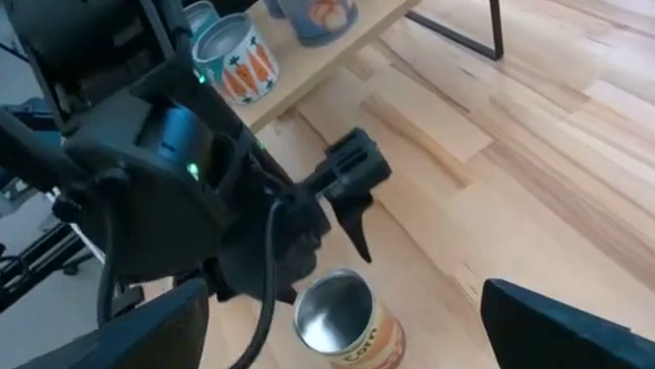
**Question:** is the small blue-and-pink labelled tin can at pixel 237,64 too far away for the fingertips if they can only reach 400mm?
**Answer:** no

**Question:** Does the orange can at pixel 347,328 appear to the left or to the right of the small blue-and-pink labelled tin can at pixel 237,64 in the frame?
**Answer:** right

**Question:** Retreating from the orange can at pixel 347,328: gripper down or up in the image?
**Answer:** up

